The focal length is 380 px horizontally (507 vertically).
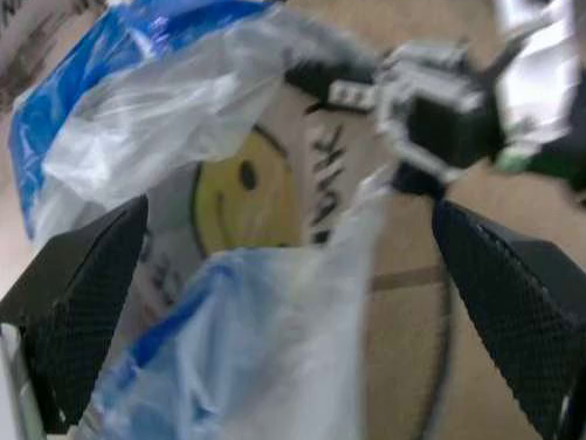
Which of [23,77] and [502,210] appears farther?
[502,210]

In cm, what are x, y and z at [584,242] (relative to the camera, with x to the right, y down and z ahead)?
(45.7, 2.6, 63.6)

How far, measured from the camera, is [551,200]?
65.9cm

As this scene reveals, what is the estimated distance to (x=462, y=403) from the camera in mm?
570

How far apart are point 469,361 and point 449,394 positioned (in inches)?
2.01

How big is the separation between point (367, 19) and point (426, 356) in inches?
19.13

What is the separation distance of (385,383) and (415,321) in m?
0.087

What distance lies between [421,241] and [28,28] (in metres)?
0.557

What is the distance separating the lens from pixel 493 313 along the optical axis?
4.13 inches

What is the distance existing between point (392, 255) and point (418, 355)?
0.383ft

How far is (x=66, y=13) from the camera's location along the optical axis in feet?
1.121

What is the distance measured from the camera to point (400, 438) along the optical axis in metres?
0.546

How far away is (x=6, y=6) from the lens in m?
0.286

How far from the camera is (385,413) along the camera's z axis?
55.2 cm

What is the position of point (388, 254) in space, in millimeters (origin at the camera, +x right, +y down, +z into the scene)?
(151, 41, 618)

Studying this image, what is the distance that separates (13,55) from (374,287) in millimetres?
512

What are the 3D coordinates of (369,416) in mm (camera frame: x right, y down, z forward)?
(106, 206, 548)

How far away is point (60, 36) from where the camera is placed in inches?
13.63

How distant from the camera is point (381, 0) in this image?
778mm
